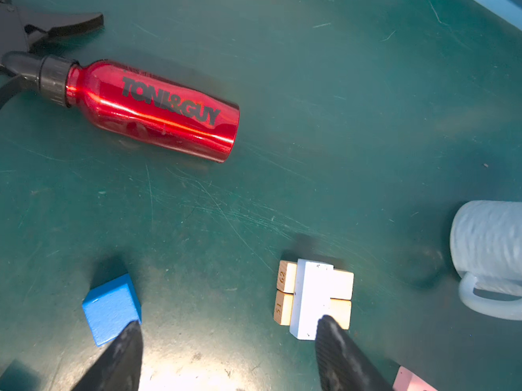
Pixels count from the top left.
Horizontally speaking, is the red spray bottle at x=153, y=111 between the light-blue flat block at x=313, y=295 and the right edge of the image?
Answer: no
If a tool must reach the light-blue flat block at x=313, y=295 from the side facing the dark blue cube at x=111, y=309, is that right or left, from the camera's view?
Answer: left
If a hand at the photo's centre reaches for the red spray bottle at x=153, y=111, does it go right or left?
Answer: left
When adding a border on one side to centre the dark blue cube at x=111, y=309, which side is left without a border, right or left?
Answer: right
